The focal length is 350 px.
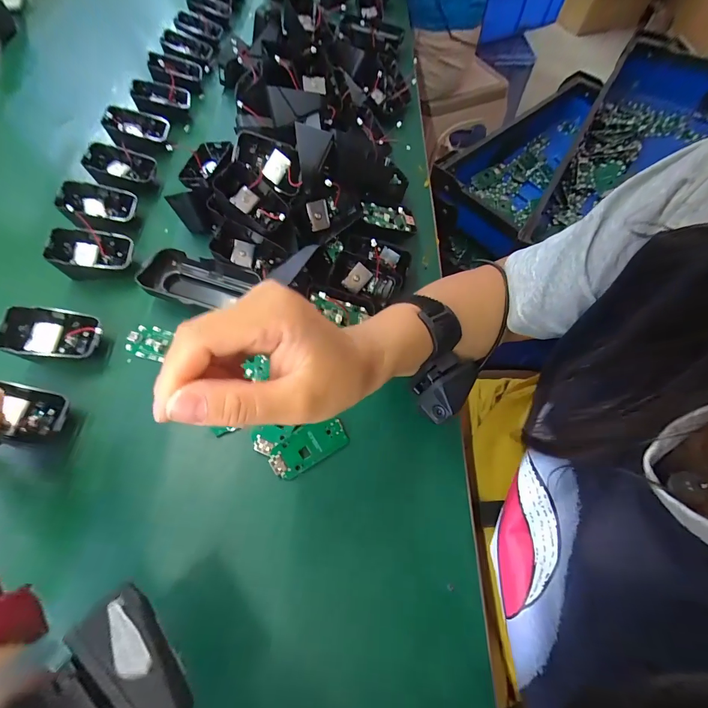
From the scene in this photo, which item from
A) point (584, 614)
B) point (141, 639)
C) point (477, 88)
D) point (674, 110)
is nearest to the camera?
point (141, 639)

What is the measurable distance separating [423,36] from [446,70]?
12.8 cm

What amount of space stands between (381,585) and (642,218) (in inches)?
13.35

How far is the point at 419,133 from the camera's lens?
0.632 metres

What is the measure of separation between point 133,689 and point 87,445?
8.27 inches

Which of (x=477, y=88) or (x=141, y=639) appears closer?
(x=141, y=639)

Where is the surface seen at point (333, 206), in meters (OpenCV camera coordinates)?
(-0.021, -0.147, 0.353)

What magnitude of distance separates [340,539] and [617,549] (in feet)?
0.739

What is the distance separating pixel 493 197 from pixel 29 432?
773 mm

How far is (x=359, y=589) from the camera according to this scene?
1.020ft

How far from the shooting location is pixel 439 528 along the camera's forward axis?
1.103 feet

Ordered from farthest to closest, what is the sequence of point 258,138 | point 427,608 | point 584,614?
1. point 258,138
2. point 427,608
3. point 584,614

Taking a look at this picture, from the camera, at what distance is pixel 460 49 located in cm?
98.7

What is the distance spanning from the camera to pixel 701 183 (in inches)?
7.23

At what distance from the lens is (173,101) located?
1.570 ft

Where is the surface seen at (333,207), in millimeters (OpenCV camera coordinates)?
(-21, -147, 354)

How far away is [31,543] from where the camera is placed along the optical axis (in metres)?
0.265

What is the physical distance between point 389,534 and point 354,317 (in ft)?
0.688

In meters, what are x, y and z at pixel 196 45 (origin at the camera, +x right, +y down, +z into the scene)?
(-0.246, -0.482, 0.552)

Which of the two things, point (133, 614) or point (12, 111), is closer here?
point (133, 614)

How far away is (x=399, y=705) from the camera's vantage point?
255 mm

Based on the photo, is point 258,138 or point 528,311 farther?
point 258,138

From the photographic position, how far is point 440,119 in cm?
103.5
